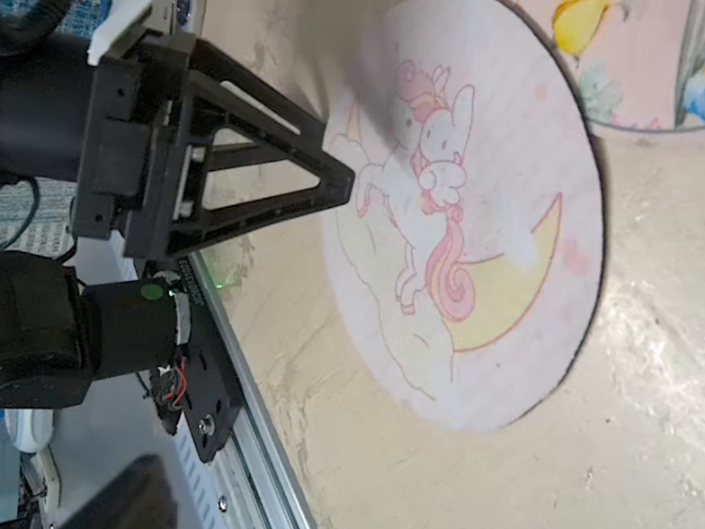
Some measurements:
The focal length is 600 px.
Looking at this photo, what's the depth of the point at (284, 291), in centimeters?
Roughly 39.1 centimeters.

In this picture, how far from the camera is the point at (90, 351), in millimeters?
Somewhere near 461 millimeters.

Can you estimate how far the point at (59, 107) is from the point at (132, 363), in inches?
I get 10.6 inches.

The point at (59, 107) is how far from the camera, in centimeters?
The camera is 24.7 centimeters from the point at (59, 107).

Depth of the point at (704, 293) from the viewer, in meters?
0.176 meters from the camera.

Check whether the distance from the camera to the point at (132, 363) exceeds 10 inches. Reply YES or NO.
YES

